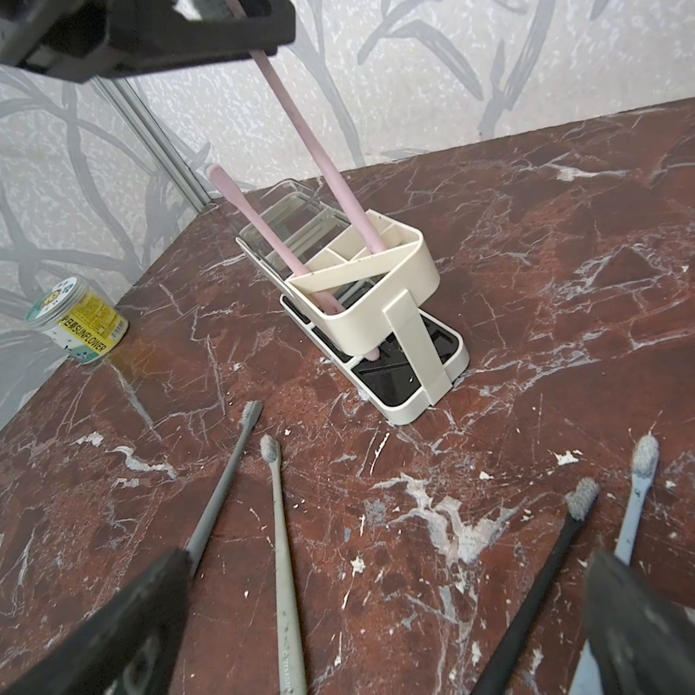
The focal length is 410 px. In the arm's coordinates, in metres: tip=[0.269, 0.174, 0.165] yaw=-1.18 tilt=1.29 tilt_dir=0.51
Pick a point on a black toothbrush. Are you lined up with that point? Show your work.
Black toothbrush: pixel (500, 668)
Where the gripper would land if lowered vertically: (513, 681)
Offset right in the picture: about -0.005 m
Offset up in the picture: about 0.004 m
Picture right, in the arm's axes = (cos(yaw), sin(yaw)) = (cos(-1.18), sin(-1.18)) = (0.381, -0.925)
Picture up, in the arm's axes = (-sin(yaw), cos(yaw)) = (0.925, 0.381)
Move = offset right * picture right + offset up * picture up = -0.005 * (0.381, -0.925) + 0.004 * (0.925, 0.381) = (0.002, 0.006) m
Goal = tip + move = (0.269, 0.174) + (0.002, 0.006) = (0.271, 0.180) m
Length of the move = sqrt(0.002^2 + 0.006^2) = 0.006 m
Lined up (within 0.02 m)? 0.006 < 0.02, so yes
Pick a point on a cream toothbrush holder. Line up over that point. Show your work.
Cream toothbrush holder: pixel (382, 286)
Where the gripper would land if lowered vertically: (513, 681)
Offset right in the picture: about -0.020 m
Offset up in the picture: about 0.158 m
Picture right, in the arm's axes = (cos(yaw), sin(yaw)) = (cos(-1.18), sin(-1.18)) = (0.381, -0.925)
Picture up, in the arm's axes = (-sin(yaw), cos(yaw)) = (0.925, 0.381)
Move = offset right * picture right + offset up * picture up = -0.020 * (0.381, -0.925) + 0.158 * (0.925, 0.381) = (0.139, 0.079) m
Goal = tip + move = (0.269, 0.174) + (0.139, 0.079) = (0.408, 0.253) m
Length of the move = sqrt(0.139^2 + 0.079^2) = 0.160 m
Lined up before the move (within 0.02 m)? 0.160 >= 0.02, so no
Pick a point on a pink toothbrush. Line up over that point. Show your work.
Pink toothbrush: pixel (231, 189)
Where the gripper would land if lowered vertically: (513, 681)
Offset right in the picture: about -0.085 m
Offset up in the picture: about 0.191 m
Picture right, in the arm's axes = (cos(yaw), sin(yaw)) = (cos(-1.18), sin(-1.18)) = (0.381, -0.925)
Picture up, in the arm's axes = (-sin(yaw), cos(yaw)) = (0.925, 0.381)
Move = offset right * picture right + offset up * picture up = -0.085 * (0.381, -0.925) + 0.191 * (0.925, 0.381) = (0.144, 0.151) m
Goal = tip + move = (0.269, 0.174) + (0.144, 0.151) = (0.413, 0.325) m
Length of the move = sqrt(0.144^2 + 0.151^2) = 0.209 m
Lined up before the move (within 0.02 m)? 0.209 >= 0.02, so no
